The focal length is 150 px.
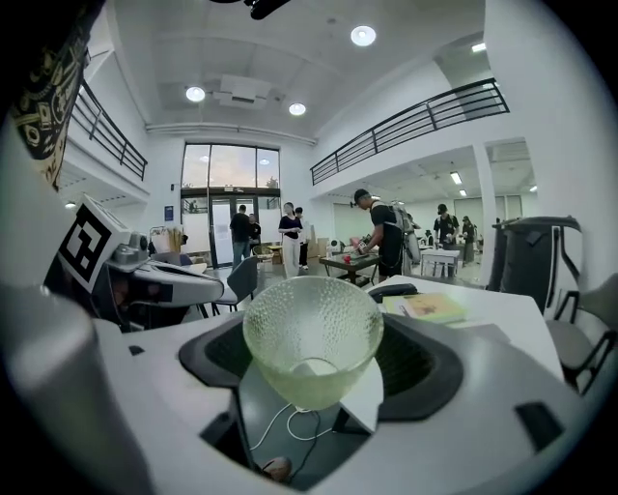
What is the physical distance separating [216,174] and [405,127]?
5.747m

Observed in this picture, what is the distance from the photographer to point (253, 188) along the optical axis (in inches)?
196.39

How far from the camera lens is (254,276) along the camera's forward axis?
58.50 inches

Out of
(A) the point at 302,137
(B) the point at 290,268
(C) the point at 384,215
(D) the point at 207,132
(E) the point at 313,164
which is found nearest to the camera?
(C) the point at 384,215

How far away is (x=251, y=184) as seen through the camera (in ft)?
16.236

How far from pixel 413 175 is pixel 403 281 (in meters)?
4.177

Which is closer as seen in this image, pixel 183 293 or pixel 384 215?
pixel 183 293

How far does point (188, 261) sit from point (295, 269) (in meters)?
1.924

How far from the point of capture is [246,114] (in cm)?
363.5

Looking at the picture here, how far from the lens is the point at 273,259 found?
16.192 ft

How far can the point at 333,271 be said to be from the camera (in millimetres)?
3752

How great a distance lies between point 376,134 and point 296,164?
3399mm

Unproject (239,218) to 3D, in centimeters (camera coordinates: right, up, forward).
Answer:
(-172.9, 57.7, 316.6)

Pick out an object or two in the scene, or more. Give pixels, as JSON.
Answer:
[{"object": "cup", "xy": [311, 337]}]

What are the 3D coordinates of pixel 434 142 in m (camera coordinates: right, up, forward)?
(2.274, 1.918, 1.957)

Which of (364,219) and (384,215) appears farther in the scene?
(364,219)

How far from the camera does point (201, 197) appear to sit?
13.308 ft

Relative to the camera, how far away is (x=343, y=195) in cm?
630.2
